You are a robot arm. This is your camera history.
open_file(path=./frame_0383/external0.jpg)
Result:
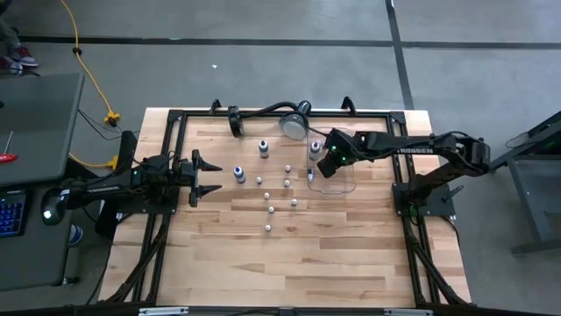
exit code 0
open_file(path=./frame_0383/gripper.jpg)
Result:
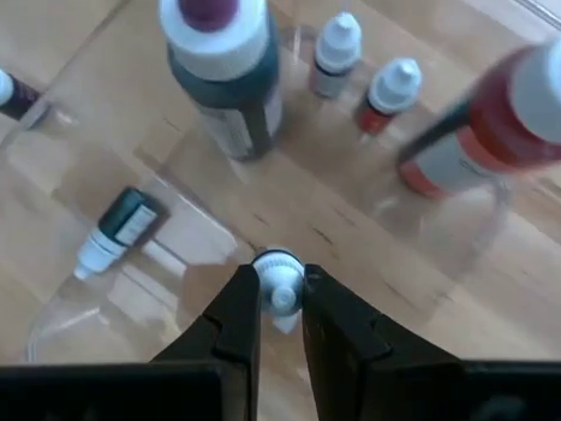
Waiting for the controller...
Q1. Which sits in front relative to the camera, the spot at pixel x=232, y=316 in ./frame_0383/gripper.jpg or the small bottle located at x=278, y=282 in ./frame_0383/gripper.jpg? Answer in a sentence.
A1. In the depth comparison of the spot at pixel x=232, y=316 in ./frame_0383/gripper.jpg and the small bottle located at x=278, y=282 in ./frame_0383/gripper.jpg, the closer one is the spot at pixel x=232, y=316 in ./frame_0383/gripper.jpg.

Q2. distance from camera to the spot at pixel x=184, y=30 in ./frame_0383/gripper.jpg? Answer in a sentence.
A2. Seen from the camera, the spot at pixel x=184, y=30 in ./frame_0383/gripper.jpg lies at a depth of 3.8 in.

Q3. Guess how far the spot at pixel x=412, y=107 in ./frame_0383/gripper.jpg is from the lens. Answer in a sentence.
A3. The depth of the spot at pixel x=412, y=107 in ./frame_0383/gripper.jpg is 7.9 in.

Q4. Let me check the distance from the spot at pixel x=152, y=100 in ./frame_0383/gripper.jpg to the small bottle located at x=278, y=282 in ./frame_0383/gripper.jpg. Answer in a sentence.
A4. As the crow flies, the spot at pixel x=152, y=100 in ./frame_0383/gripper.jpg to the small bottle located at x=278, y=282 in ./frame_0383/gripper.jpg is 5.4 in.

